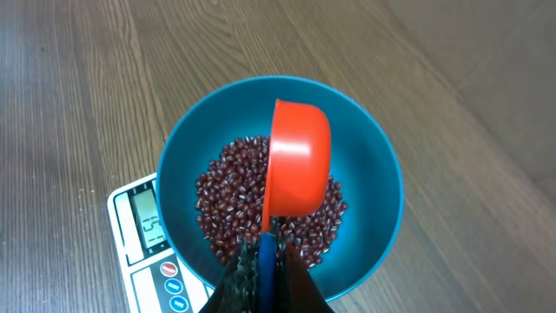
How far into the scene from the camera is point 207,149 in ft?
0.78

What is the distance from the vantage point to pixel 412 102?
0.36m

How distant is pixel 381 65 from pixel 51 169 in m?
0.41

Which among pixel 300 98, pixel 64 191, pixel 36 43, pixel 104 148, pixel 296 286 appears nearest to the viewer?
pixel 296 286

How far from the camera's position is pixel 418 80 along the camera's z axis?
380 millimetres

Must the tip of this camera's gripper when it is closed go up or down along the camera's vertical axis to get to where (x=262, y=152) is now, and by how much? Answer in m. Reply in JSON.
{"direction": "up", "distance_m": 0.037}

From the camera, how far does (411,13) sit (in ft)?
1.34

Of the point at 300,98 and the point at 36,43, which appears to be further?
the point at 36,43

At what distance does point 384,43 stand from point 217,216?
0.35m

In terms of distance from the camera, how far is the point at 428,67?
392 mm

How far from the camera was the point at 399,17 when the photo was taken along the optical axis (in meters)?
0.43

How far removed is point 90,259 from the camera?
9.88 inches

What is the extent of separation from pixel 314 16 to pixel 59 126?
0.36m

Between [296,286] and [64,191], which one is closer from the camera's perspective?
[296,286]

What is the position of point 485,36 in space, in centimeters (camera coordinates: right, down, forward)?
(24.2, -13.8, 32.3)

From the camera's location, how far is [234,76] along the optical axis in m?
0.36

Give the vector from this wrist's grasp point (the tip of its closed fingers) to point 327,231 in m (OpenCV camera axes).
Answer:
(0.042, 0.027, 0.134)

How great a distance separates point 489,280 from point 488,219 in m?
0.06

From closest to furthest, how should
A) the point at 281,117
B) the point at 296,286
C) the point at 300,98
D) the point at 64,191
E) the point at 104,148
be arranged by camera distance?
the point at 296,286 → the point at 281,117 → the point at 300,98 → the point at 64,191 → the point at 104,148

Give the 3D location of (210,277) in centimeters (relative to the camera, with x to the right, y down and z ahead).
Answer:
(-3.9, 7.3, 16.7)

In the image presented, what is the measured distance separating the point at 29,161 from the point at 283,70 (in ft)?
0.98

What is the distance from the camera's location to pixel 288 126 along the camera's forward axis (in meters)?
0.13

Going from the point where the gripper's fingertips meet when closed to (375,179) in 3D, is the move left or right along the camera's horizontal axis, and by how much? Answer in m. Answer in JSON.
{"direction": "right", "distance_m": 0.077}

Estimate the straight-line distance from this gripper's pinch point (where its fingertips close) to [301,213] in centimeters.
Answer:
4.8

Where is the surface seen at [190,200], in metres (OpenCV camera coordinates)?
(-0.066, 0.035, 0.217)

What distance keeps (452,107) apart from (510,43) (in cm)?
8.8

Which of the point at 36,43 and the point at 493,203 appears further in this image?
the point at 36,43
